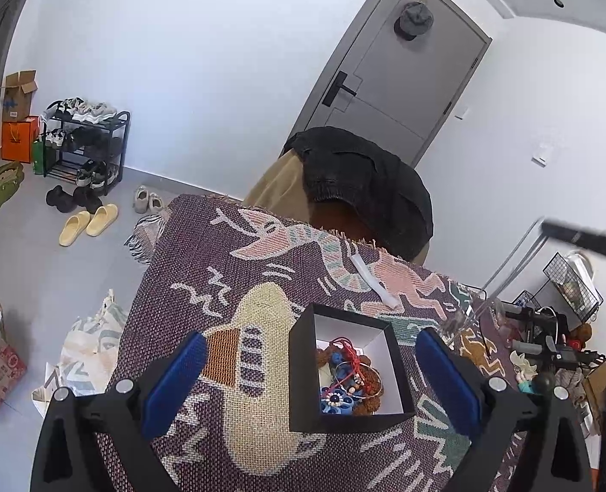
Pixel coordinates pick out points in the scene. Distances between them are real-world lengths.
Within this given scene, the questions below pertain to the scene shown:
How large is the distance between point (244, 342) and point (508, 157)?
4.786ft

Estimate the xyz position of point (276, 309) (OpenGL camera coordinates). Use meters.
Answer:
(-0.032, -0.076, -0.307)

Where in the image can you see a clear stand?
(461, 321)

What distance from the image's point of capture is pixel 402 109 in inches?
57.59

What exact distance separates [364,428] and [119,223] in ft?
4.99

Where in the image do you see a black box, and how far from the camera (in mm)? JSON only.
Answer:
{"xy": [303, 372], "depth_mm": 215}

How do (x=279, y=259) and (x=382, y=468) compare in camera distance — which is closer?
(x=382, y=468)

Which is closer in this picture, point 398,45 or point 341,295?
point 341,295

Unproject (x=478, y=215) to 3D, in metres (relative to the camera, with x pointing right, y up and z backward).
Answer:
(0.911, 0.168, -1.136)

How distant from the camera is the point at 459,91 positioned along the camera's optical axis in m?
1.35

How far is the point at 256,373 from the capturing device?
23.0cm

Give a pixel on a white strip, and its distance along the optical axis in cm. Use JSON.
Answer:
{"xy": [373, 281], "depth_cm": 43.3}

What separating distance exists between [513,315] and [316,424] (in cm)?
73.0

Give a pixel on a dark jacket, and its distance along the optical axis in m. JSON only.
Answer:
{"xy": [367, 184], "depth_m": 0.636}

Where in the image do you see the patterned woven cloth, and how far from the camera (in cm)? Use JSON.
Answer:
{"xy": [226, 270], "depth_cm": 31.9}

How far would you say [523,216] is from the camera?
87.8 centimetres

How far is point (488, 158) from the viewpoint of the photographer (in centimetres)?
112.0

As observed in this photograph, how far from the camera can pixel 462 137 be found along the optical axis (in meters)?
1.33

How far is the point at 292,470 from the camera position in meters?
0.16

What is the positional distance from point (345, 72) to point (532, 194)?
1.21m

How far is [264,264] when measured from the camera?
359mm

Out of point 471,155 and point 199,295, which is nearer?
point 199,295
